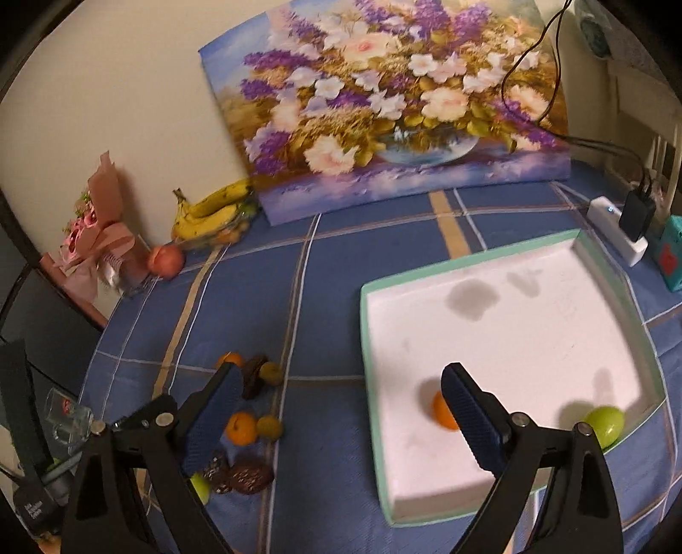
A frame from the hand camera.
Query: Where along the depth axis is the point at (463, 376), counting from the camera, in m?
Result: About 0.090 m
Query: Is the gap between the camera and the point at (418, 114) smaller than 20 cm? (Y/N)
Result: N
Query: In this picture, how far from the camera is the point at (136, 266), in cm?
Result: About 50.8 cm
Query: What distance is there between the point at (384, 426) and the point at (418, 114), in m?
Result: About 0.412 m
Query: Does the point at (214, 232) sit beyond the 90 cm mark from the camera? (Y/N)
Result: N
